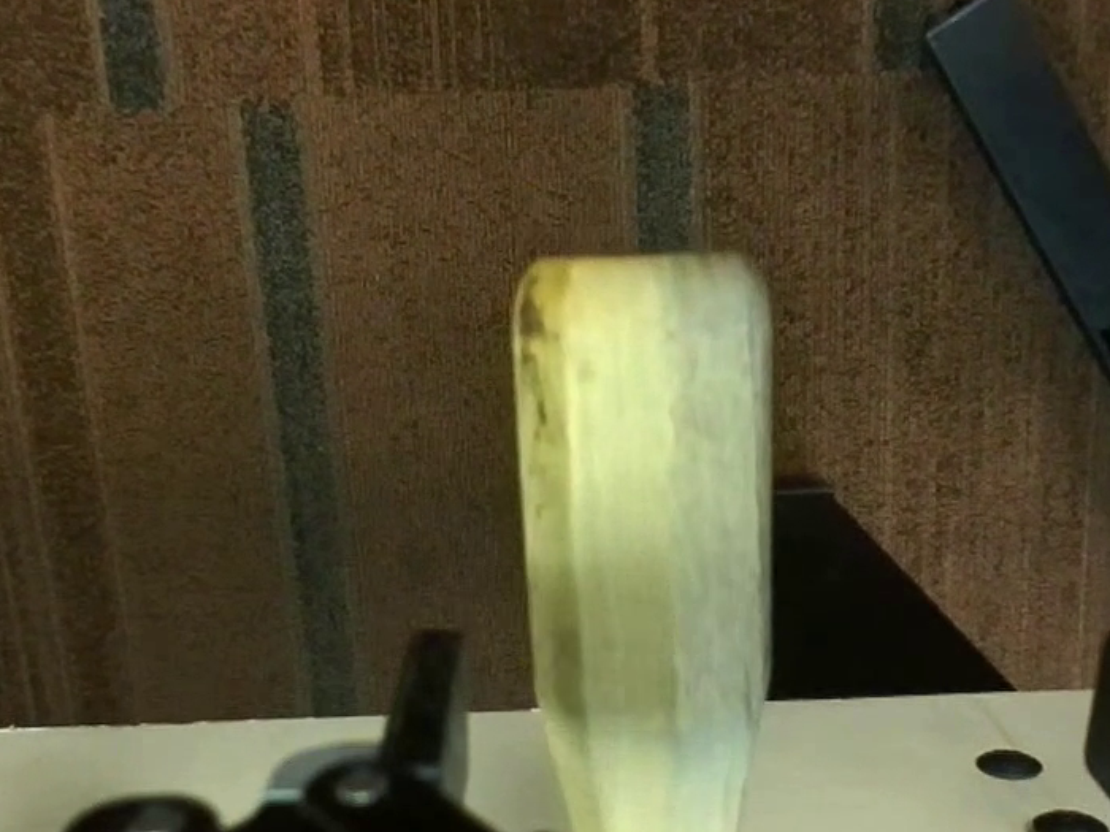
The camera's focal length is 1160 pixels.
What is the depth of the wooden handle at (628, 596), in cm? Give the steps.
Actual size ≈ 3.5 cm
Opposite edges: (527, 596), (771, 596)
Size in the image = 771 − 527 = 244 px
Distance from the camera = focal length × actual size / size in the image = 1160 × 3.5 / 244 = 16.6 cm
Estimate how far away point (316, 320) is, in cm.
99.4
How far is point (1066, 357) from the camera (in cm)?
98.4
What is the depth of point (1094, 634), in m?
1.046
